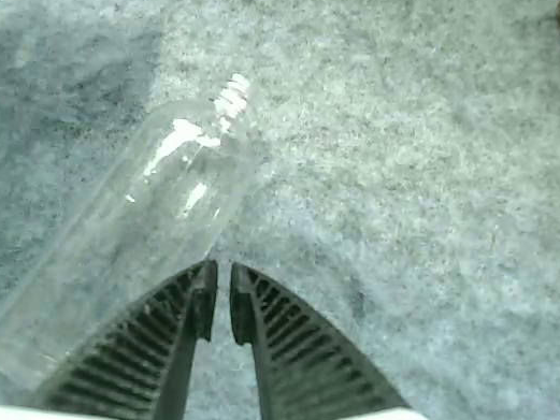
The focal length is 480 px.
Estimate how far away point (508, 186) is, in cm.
17.2
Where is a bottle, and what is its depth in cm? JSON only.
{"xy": [171, 192], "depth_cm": 17.7}
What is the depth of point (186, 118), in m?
0.187
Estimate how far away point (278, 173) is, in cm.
18.0
